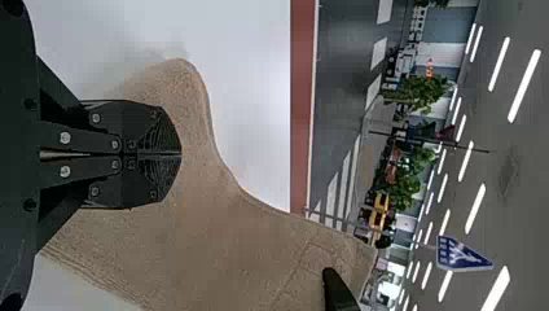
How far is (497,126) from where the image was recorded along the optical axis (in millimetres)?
5894

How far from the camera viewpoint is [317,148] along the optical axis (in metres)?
3.87

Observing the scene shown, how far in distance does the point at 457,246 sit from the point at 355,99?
3119 mm

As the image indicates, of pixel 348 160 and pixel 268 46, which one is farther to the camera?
pixel 348 160

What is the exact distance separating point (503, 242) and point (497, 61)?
487.7cm

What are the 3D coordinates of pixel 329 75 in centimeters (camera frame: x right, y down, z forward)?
(71.6, -102.5, 365.7)

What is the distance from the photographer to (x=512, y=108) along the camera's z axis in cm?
515.7

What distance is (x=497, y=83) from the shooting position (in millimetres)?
6631

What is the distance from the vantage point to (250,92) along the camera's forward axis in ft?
1.30

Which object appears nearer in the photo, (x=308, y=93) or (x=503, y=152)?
(x=308, y=93)

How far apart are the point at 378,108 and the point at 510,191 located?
4.00 metres

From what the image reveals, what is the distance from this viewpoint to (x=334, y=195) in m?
5.29

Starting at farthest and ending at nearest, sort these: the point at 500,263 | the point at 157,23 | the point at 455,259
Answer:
1. the point at 500,263
2. the point at 455,259
3. the point at 157,23

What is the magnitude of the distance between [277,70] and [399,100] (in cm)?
868.4

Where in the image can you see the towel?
(214, 239)

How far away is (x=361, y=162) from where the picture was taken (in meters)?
7.34

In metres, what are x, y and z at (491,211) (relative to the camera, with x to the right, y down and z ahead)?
(4.044, 1.074, 5.178)

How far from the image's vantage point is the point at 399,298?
8.70 m
